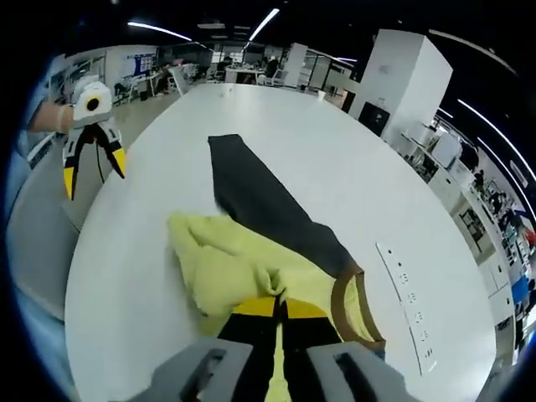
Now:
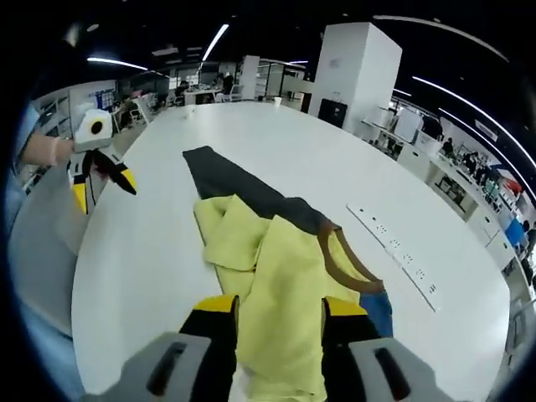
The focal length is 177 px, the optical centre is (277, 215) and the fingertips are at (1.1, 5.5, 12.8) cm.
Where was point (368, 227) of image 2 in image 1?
[391, 274]
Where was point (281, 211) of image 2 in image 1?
[303, 242]
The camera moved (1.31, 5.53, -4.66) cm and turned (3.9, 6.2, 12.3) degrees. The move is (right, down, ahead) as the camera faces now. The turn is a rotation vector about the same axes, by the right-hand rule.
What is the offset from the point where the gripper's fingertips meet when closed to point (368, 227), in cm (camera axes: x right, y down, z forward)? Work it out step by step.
Match in image 1: (391, 274)
Lens distortion: too large to triangulate
Estimated depth ≈ 31.3 cm
Right of the camera ≈ 17.9 cm
Down from the camera ≈ 2.4 cm
From the fingertips = (right, down, depth) − fingertips = (17.9, 2.4, 31.3) − (1.1, 5.5, 12.8) = (16.8, -3.1, 18.5) cm
Would closing now pinch that exact spot? no
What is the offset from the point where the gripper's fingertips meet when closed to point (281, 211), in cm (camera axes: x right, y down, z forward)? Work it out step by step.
Match in image 1: (303, 242)
Lens distortion: small
Without the rotation = (303, 242) rotated by (-3.9, -6.2, -12.3) degrees = (290, 250)
Parallax in y = 250 − 211 = 39 px
Pixels from centre = 250 − 215 = 35 px
Depth = (focal length × move down − pixels from centre × move ahead) / parallax = (177 × 5.53 − 35 × (-4.66)) / 39 = (978.81 − (-163.1)) / 39 = 1141.91 / 39 = 29.3 cm
Right of the camera = (x − centre x) × depth / focal length = (281 − 277) × 29.3 / 177 = 0.7 cm
Down from the camera = (y − centre y) × depth / focal length = (211 − 215) × 29.3 / 177 = -0.7 cm
From the fingertips = (right, down, depth) − fingertips = (0.7, -0.7, 29.3) − (1.1, 5.5, 12.8) = (-0.4, -6.2, 16.5) cm
Would closing now pinch that exact spot? no
